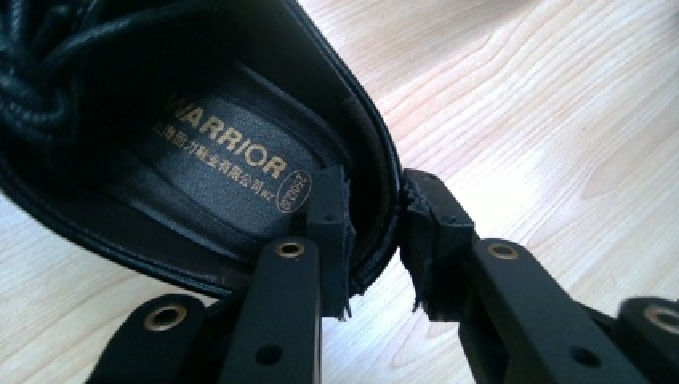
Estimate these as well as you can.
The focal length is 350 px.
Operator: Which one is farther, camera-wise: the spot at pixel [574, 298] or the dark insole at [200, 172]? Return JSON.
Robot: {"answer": "spot at pixel [574, 298]"}
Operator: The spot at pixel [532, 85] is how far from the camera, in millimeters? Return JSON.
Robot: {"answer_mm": 227}
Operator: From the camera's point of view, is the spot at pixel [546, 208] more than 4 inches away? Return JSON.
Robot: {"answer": true}
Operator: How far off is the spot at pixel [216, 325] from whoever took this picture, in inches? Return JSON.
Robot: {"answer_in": 2.6}
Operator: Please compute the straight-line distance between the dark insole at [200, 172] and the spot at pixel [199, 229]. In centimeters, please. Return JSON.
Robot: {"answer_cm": 2.6}
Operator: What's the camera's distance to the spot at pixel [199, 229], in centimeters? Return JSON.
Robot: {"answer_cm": 15.4}
